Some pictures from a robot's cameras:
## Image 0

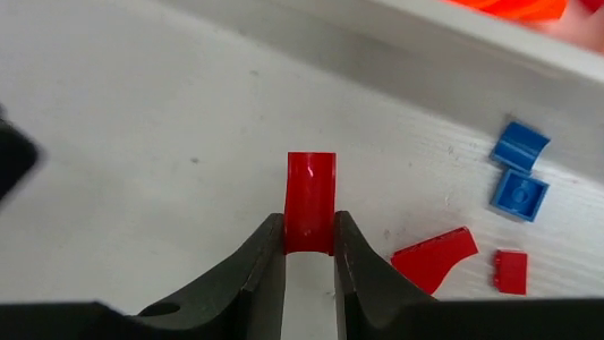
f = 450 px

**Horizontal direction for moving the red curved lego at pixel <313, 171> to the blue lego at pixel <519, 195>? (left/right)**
Right

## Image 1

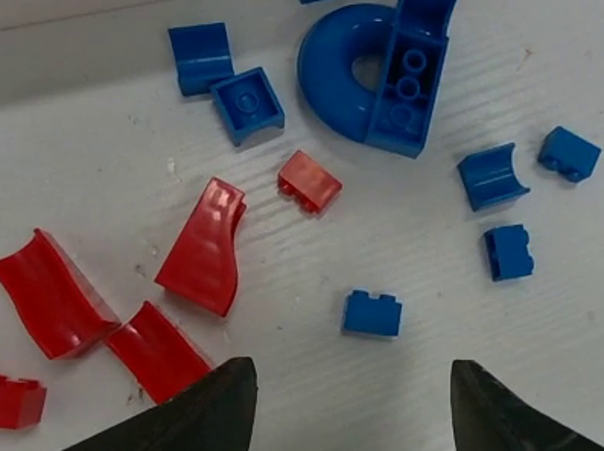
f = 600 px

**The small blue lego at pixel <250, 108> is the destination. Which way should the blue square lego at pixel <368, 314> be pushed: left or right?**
Left

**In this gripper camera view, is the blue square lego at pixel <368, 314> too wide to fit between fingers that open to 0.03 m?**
No

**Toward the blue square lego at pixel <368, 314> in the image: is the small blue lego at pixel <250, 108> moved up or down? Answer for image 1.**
Down

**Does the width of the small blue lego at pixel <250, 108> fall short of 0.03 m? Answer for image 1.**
Yes

